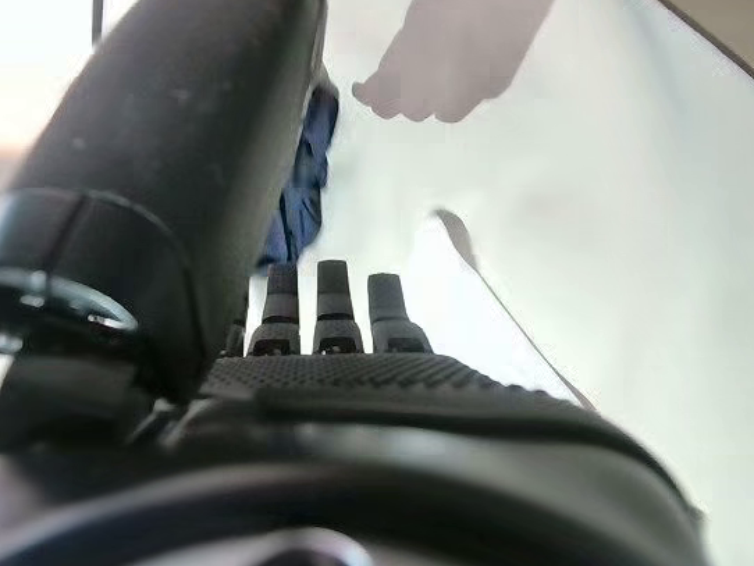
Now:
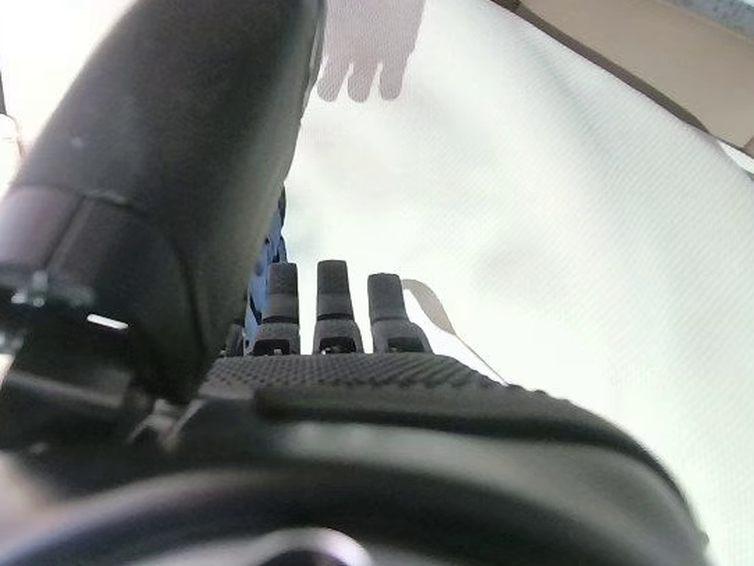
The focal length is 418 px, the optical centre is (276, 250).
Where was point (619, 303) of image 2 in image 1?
[658, 257]
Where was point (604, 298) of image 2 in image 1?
[642, 249]
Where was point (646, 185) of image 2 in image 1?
[717, 145]
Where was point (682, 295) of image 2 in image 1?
[730, 258]
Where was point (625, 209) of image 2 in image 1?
[688, 164]
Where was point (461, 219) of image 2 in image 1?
[509, 154]
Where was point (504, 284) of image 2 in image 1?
[538, 224]
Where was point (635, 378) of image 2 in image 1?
[656, 334]
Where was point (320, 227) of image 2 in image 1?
[364, 153]
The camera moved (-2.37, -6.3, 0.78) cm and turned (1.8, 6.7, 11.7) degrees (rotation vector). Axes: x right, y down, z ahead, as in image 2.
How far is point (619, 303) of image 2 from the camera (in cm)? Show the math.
In image 1: (658, 257)
Lens distortion: small
Without the rotation = (658, 257) rotated by (-1.8, -6.7, -11.7) degrees = (572, 203)
Parallax in y = 203 - 303 = -100 px
Pixels from centre = 203 - 250 = -47 px
Depth = (focal length * move down - pixels from centre * move ahead) / parallax = (418 * (-6.3) - (-47) * 0.78) / (-100) = (-2633.4 - (-36.66)) / (-100) = -2596.74 / (-100) = 26.0 cm
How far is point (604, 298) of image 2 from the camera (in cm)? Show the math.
In image 1: (642, 249)
Lens distortion: small
Without the rotation = (642, 249) rotated by (-1.8, -6.7, -11.7) degrees = (557, 199)
Parallax in y = 199 - 298 = -99 px
Pixels from centre = 199 - 250 = -51 px
Depth = (focal length * move down - pixels from centre * move ahead) / parallax = (418 * (-6.3) - (-51) * 0.78) / (-99) = (-2633.4 - (-39.78)) / (-99) = -2593.62 / (-99) = 26.2 cm
